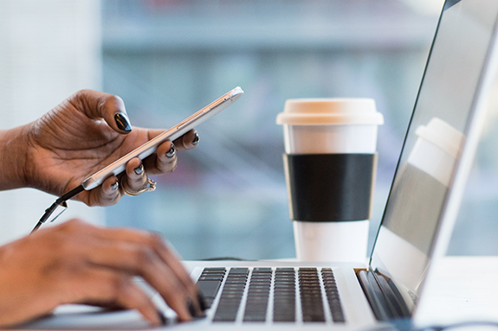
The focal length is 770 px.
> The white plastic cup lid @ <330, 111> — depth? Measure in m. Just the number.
0.675
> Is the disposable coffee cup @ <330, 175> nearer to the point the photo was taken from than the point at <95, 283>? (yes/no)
No.
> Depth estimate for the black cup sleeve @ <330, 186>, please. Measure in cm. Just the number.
67.8
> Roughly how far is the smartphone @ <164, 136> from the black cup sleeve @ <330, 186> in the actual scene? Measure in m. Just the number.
0.152
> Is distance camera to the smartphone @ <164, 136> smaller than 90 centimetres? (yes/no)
Yes.
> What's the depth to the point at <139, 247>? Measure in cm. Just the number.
40.8
